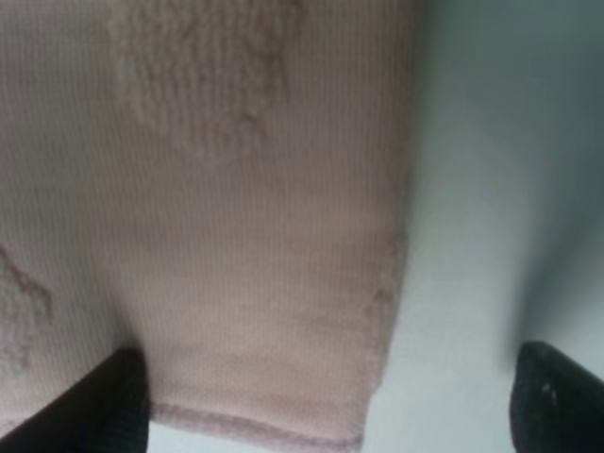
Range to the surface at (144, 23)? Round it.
9 cm
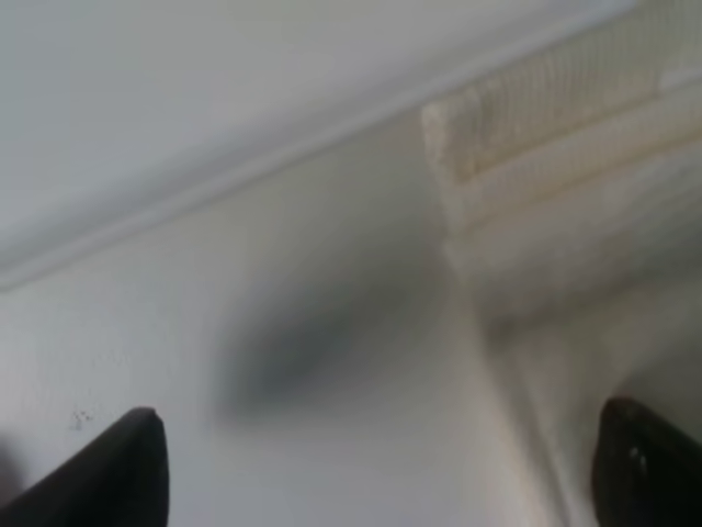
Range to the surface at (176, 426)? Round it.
14 cm
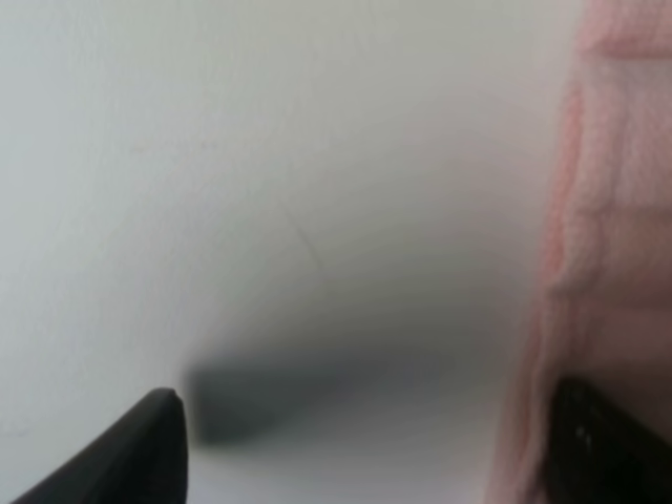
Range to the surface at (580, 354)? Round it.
11 cm
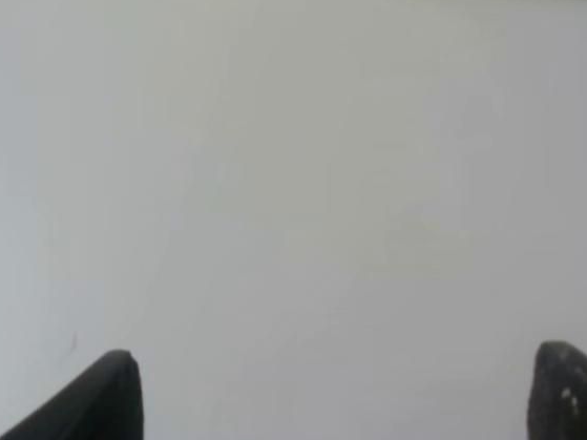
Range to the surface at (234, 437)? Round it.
33 cm
